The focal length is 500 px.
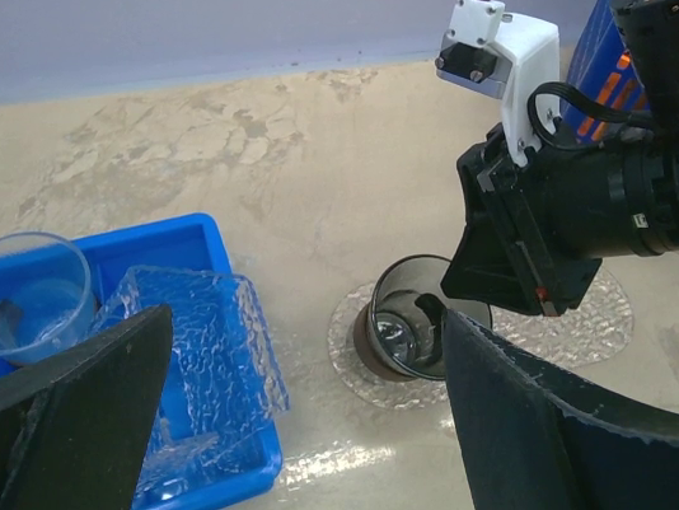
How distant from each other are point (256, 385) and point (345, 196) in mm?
254

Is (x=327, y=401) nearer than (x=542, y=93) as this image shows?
No

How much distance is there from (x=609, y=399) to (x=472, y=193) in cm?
18.9

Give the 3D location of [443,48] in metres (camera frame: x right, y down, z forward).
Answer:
(0.050, -0.100, 0.238)

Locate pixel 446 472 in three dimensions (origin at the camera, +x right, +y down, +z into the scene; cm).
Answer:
(8.1, 16.5, 38.2)

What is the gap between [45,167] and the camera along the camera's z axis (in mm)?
484

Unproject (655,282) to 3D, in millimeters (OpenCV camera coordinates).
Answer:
(314, 28, 495)

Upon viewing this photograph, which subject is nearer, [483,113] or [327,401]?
[327,401]

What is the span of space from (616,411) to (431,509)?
0.334 metres

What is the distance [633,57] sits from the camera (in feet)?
0.590

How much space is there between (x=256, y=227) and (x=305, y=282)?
76mm

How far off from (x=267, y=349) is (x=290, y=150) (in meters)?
0.284

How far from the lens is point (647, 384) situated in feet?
1.434

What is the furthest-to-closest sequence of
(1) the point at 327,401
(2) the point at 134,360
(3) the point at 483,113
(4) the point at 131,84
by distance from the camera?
(3) the point at 483,113, (4) the point at 131,84, (1) the point at 327,401, (2) the point at 134,360

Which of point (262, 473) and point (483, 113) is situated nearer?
point (262, 473)

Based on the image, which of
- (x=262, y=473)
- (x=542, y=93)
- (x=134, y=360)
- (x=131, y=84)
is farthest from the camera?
(x=131, y=84)

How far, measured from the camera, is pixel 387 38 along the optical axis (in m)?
0.635

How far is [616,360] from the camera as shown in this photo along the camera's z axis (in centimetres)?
44.6

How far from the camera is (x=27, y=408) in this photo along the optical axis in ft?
0.255

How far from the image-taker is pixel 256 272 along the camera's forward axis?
1.479 feet

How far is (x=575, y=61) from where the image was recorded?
601 mm

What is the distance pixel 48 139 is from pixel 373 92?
0.363 meters

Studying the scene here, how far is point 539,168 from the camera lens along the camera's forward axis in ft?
0.788
